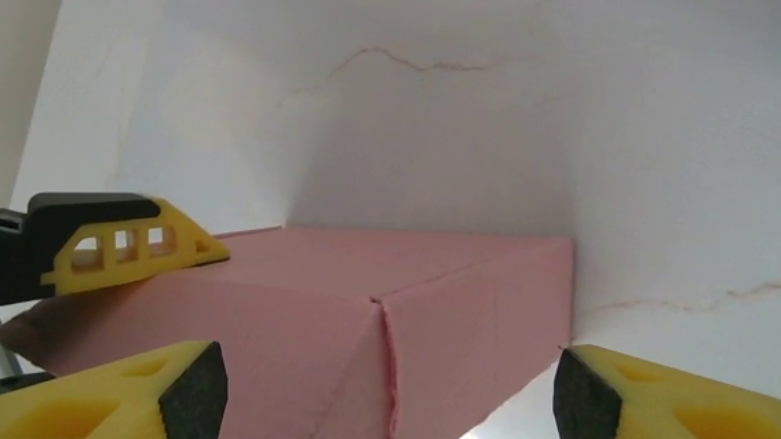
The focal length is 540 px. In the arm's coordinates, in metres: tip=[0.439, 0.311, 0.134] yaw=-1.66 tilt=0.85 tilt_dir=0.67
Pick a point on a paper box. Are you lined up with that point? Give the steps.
Paper box: pixel (400, 314)
Going straight down, the gripper lands at: (599, 305)
Gap right in the image ≈ -0.015 m
Gap up in the image ≈ 0.006 m
Image right, in the arm's axes = (cos(yaw), sin(yaw)) = (cos(-1.66), sin(-1.66)) = (-0.089, -0.996)
Image up, in the arm's axes = (-sin(yaw), cos(yaw)) = (0.996, -0.089)
Move = gap right × image right + gap up × image up = -0.015 × (-0.089, -0.996) + 0.006 × (0.996, -0.089) = (0.007, 0.014) m
Goal = tip + move = (0.439, 0.311) + (0.007, 0.014) = (0.446, 0.325) m
Distance to move = √(0.007² + 0.014²) = 0.016 m
Lined up (within 0.02 m)? 0.016 < 0.02, so yes
